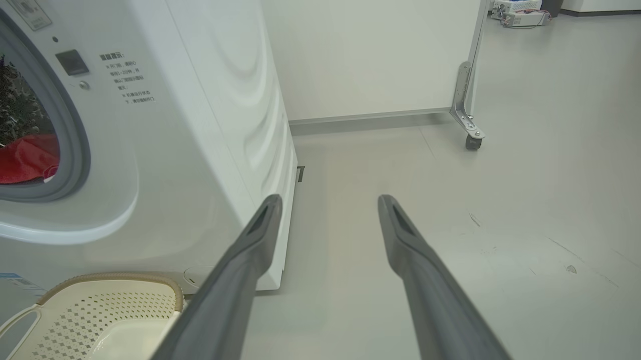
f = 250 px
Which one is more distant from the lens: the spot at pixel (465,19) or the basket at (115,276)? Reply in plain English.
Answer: The spot at pixel (465,19) is the more distant one.
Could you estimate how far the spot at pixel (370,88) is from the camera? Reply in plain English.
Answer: Roughly 34.3 inches from the viewpoint.
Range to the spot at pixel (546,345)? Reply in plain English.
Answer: The spot at pixel (546,345) sits about 16.2 inches away.
